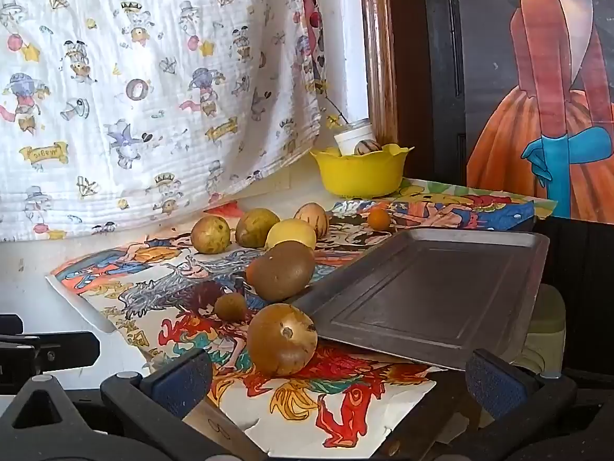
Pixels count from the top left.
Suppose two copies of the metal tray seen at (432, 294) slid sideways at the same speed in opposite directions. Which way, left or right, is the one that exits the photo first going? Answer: Right
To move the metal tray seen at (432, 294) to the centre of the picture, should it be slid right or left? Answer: Left
